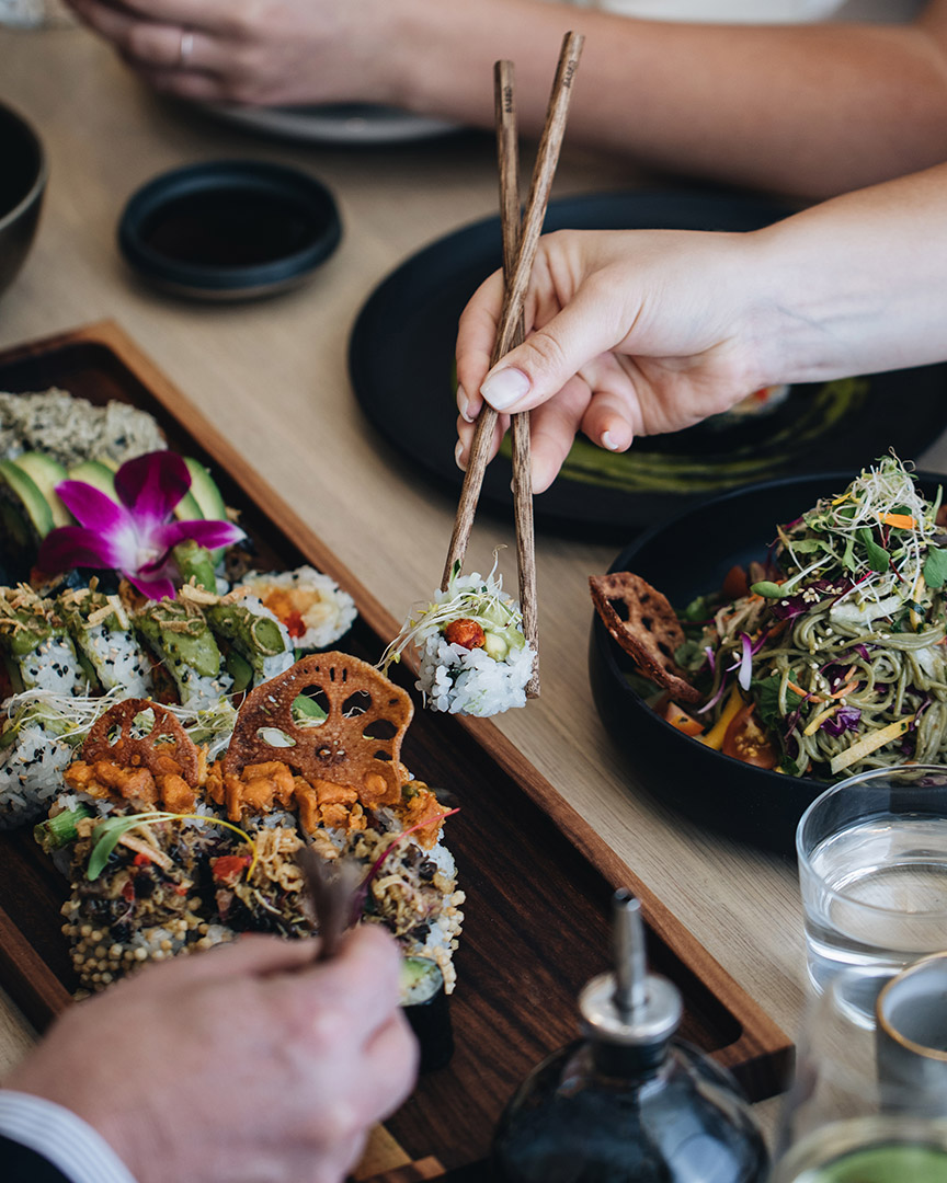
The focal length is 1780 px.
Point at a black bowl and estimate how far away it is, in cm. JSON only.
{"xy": [230, 230], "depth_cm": 82.2}
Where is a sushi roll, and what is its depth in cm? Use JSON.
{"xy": [137, 899], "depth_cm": 50.1}
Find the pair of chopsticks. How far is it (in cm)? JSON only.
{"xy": [512, 322], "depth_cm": 58.8}
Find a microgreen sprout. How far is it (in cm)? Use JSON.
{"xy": [134, 822], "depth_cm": 50.4}
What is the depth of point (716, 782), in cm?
52.2
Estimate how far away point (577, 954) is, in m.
0.517
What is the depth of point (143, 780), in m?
0.519
